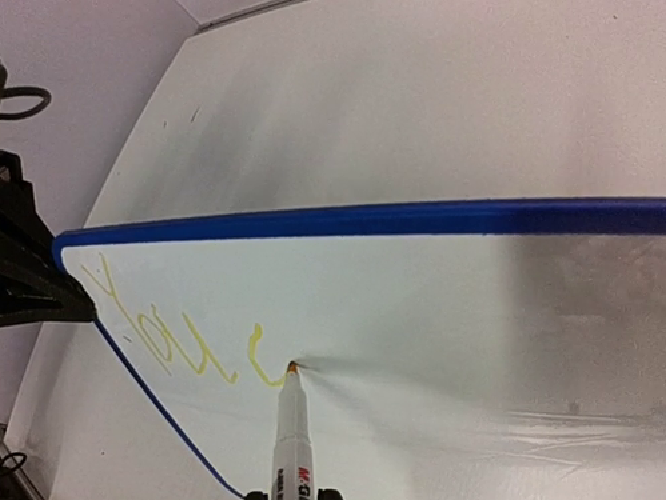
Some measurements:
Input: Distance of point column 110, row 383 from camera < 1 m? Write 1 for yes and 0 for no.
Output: 1
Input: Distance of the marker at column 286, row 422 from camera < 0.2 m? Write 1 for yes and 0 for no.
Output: 1
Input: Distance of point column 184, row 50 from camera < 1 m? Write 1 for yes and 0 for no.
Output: 1
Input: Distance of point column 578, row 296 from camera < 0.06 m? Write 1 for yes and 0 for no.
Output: 0
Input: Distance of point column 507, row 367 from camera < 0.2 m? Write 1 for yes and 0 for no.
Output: 1
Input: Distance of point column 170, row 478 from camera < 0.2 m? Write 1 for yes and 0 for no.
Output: 0
